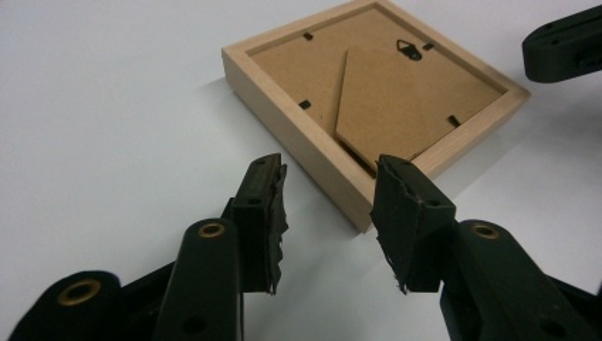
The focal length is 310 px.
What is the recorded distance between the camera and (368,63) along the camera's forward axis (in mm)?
168

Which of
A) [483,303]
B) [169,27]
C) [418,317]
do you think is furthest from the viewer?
[169,27]

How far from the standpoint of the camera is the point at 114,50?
0.207 m

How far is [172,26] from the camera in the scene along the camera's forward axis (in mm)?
226

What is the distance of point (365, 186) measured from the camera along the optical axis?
0.388 ft

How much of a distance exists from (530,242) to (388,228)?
0.106m

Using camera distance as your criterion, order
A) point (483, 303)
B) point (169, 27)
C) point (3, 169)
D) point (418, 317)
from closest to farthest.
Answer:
point (483, 303) < point (418, 317) < point (3, 169) < point (169, 27)

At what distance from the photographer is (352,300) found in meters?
0.129

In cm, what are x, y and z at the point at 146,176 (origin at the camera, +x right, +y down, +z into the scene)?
(-7.8, 0.3, 15.5)

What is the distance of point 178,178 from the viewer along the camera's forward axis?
6.15 inches

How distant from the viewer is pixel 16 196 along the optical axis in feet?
0.475

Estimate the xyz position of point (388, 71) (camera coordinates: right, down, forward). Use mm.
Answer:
(47, -54, 166)

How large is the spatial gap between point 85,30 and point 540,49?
0.913 ft

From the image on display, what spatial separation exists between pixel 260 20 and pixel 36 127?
16.2cm

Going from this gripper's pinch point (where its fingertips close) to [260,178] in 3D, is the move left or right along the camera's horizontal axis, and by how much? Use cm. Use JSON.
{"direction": "left", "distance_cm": 2.1}

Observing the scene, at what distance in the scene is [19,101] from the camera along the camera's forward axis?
17.7 cm

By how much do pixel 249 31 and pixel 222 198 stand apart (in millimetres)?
139

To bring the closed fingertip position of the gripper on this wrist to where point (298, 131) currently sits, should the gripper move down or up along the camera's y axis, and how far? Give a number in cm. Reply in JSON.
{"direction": "up", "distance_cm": 2.6}

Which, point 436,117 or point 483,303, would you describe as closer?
point 483,303

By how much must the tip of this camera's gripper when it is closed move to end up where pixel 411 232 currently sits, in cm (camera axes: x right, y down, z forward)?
(1.8, 0.8, -3.7)

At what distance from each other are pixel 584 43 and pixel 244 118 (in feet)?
0.546

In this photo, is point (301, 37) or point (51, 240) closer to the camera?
point (51, 240)

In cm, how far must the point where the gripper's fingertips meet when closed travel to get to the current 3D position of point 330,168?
2.4

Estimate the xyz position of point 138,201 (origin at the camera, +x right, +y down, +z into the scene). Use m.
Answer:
(-0.078, 0.015, 0.148)

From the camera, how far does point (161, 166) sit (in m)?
0.159

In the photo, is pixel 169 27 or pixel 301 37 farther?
pixel 169 27

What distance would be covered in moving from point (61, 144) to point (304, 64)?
13.7 centimetres
